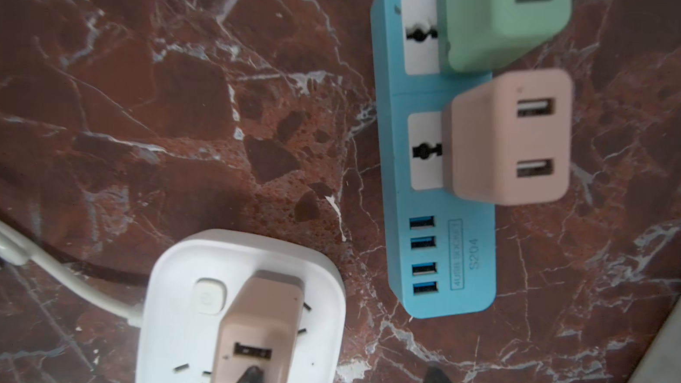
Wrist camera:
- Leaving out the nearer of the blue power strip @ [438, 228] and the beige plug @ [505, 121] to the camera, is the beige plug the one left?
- no
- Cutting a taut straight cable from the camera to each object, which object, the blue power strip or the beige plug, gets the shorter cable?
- the beige plug
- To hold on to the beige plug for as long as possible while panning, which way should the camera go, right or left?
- right
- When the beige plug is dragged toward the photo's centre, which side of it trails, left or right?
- right
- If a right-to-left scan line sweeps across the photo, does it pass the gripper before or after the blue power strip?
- after
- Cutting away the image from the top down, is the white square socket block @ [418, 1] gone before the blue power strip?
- yes
